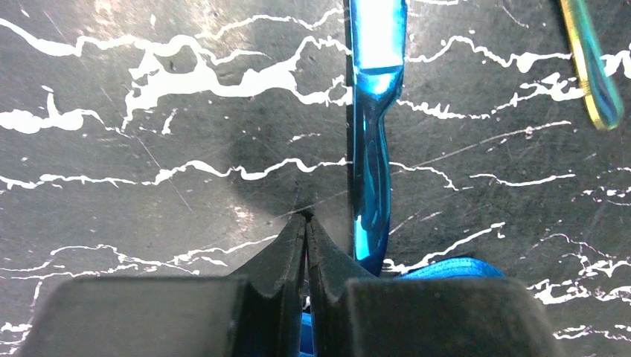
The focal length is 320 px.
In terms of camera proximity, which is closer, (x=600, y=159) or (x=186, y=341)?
(x=186, y=341)

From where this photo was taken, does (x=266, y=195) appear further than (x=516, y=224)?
No

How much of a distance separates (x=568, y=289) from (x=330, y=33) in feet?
0.68

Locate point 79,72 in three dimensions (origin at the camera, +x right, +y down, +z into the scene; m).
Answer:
(-0.080, -0.038, 0.111)

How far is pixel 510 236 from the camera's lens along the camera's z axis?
0.17 metres

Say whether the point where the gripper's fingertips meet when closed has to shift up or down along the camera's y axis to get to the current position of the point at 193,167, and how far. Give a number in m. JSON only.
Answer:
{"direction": "up", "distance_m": 0.023}

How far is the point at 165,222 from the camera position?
143 millimetres

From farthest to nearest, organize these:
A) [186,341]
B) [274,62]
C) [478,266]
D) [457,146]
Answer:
[478,266]
[457,146]
[274,62]
[186,341]

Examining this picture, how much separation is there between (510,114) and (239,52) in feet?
0.38

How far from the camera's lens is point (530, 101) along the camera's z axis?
0.13 meters

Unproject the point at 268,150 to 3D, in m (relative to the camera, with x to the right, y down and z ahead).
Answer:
(-0.017, -0.013, 0.132)

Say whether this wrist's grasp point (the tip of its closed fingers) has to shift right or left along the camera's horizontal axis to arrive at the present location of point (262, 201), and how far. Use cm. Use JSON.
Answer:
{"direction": "left", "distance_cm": 1.9}

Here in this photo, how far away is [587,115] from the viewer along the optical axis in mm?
140

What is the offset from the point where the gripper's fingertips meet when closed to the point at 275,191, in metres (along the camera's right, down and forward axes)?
(-0.012, -0.013, -0.008)

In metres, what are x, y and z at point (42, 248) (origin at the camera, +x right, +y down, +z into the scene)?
(-0.120, 0.030, 0.142)

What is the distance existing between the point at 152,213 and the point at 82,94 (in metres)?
0.05

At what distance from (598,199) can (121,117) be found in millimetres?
226

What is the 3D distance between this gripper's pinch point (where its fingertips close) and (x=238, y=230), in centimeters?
3.1

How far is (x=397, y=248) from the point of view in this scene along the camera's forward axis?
0.538ft

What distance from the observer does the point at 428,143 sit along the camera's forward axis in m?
0.14

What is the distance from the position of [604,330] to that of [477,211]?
160 mm

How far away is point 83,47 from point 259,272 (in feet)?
0.32

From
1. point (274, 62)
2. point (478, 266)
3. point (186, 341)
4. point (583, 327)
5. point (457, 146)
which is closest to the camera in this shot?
point (186, 341)

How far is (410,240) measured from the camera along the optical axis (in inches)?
6.39

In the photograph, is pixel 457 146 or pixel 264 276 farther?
pixel 457 146

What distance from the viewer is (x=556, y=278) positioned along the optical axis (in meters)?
0.19

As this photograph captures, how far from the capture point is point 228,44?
0.11 m
